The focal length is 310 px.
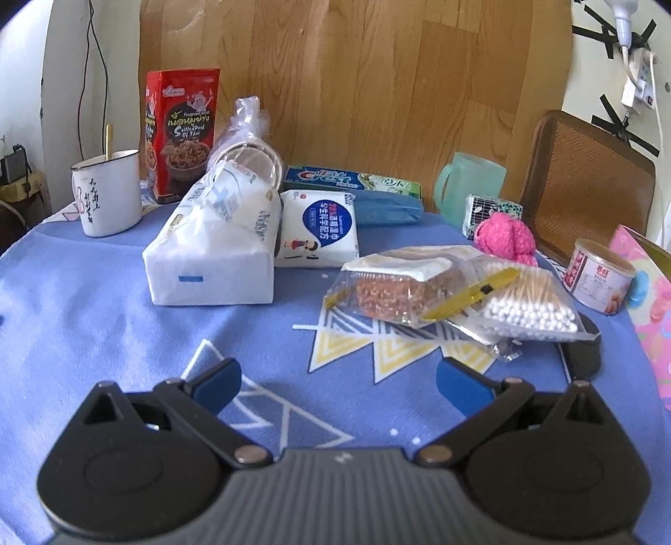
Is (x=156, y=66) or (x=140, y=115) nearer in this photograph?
(x=156, y=66)

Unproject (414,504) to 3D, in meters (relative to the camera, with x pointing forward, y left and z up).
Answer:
(0.044, -0.012, -0.038)

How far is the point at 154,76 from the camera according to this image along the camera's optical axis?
282 mm

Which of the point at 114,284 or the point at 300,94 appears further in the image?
the point at 300,94

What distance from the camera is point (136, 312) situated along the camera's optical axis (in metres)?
0.180

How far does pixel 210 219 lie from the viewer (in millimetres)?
175

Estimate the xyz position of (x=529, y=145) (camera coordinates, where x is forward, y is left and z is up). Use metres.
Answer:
(0.416, -0.315, 0.239)

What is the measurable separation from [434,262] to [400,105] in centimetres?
36.0

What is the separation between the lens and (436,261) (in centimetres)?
17.9

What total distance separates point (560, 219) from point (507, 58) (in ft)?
0.944

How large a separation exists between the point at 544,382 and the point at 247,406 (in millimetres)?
183

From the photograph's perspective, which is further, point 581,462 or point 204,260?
point 204,260

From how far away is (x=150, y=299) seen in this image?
191 mm

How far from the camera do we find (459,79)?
0.379 m

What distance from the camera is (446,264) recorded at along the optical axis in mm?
176

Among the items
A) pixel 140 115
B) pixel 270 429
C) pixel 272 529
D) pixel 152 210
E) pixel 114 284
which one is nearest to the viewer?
pixel 272 529

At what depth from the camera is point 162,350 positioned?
0.157 m

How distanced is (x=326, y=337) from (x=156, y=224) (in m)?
0.255

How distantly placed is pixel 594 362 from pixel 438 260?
0.146 metres

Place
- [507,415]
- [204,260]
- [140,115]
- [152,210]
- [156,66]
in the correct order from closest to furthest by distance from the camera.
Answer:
[507,415] < [204,260] < [152,210] < [156,66] < [140,115]

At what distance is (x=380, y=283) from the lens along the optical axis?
18.5 cm

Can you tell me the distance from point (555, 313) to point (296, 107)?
457mm

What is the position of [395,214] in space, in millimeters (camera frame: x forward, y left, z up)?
(371, -65, 90)
